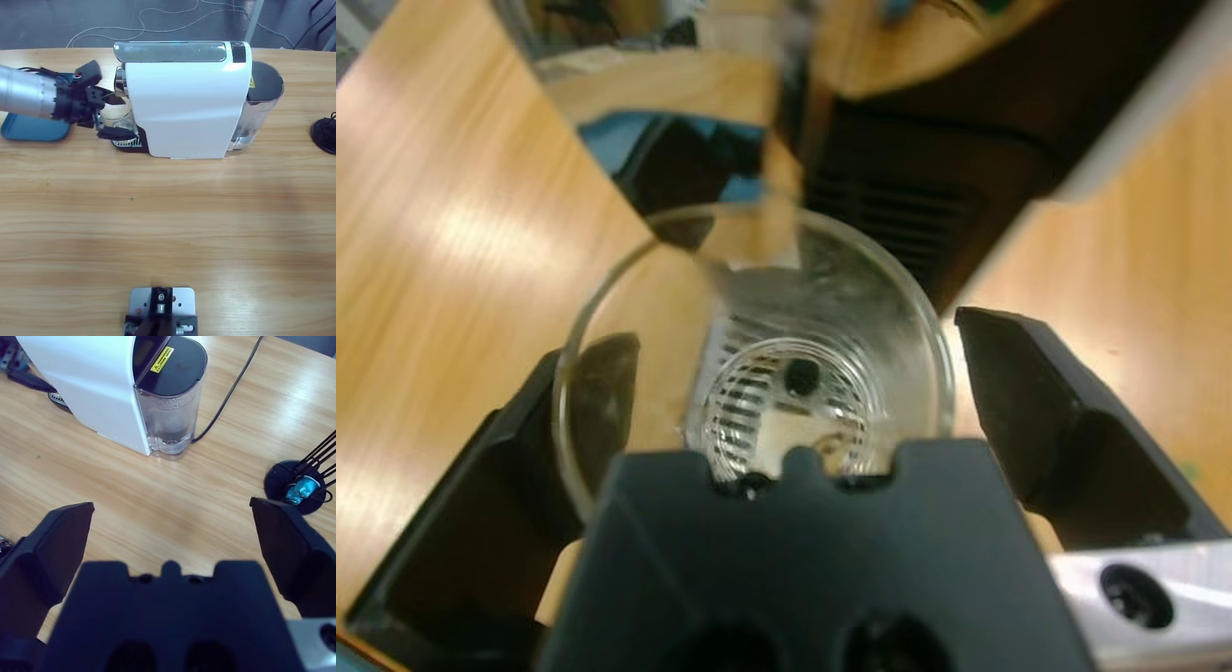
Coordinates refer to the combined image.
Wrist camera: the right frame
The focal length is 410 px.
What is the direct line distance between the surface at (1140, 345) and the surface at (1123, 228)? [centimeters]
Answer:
Around 5.6 centimetres, point to point.
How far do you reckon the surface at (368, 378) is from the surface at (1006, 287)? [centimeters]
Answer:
Around 31.1 centimetres.
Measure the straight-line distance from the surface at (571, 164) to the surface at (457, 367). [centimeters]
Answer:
They're about 12.1 centimetres apart.
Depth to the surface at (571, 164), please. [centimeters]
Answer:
I'd say 22.5 centimetres.
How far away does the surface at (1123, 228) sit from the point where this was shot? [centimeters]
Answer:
Depth: 19.0 centimetres.
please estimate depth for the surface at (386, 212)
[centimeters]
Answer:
That's 22.8 centimetres.
